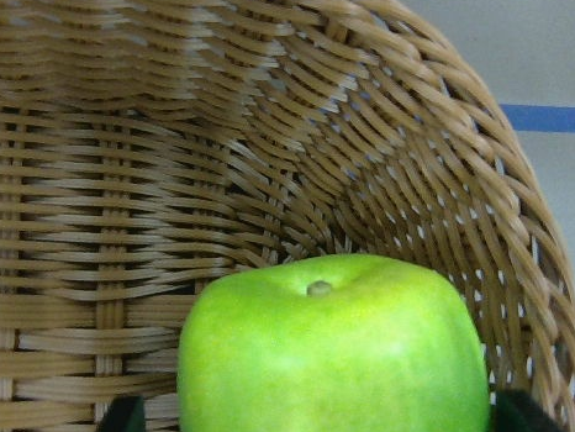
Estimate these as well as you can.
Tell me the sideways distance I'd have to cover to line up with the wicker basket at x=141, y=100. Give it in cm. Use a full sentence.
With respect to the gripper tips, the lateral displacement of the wicker basket at x=141, y=100 is 5.6 cm to the left.
Determine how far the end effector tips are from the apple at x=333, y=378. Give it in cm. Use a full sentence.
From the fingertips, the distance to the apple at x=333, y=378 comes to 3.7 cm.
How far does the wicker basket at x=141, y=100 lie from the point of view of this shot (cm)? Use a full sentence.
Seen from the camera, the wicker basket at x=141, y=100 lies at a depth of 18.6 cm.
